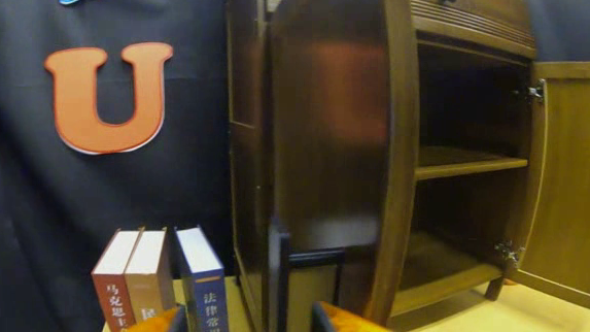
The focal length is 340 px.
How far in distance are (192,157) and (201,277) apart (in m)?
0.468

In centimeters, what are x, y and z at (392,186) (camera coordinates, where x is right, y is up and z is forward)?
(3.3, -0.8, 10.9)

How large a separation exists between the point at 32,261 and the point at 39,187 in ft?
0.797

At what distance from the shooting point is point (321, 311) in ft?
0.433

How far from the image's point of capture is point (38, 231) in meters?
0.631

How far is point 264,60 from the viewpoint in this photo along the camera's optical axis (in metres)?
0.333

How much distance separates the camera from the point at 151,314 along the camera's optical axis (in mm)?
341

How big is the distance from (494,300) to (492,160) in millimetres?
366

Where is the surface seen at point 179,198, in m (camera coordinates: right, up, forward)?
(-0.281, -0.091, 0.767)

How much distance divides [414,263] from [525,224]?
0.269 m

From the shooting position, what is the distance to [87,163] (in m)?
0.664

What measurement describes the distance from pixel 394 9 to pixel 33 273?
978mm

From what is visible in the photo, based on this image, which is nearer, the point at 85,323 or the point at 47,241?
the point at 47,241

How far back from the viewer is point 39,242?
63.6 centimetres

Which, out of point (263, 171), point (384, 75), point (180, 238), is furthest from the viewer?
point (180, 238)

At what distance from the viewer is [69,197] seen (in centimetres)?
65.8

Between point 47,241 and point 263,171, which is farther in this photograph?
point 47,241

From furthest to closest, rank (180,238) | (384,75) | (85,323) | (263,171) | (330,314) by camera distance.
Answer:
(85,323) > (180,238) > (263,171) > (330,314) > (384,75)

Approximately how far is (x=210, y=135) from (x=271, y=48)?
48.0 cm

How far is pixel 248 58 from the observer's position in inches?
15.40

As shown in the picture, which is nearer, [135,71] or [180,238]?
[180,238]

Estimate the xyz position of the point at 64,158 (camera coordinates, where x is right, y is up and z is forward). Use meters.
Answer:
(-0.539, 0.020, 0.638)

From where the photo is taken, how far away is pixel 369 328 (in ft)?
0.365
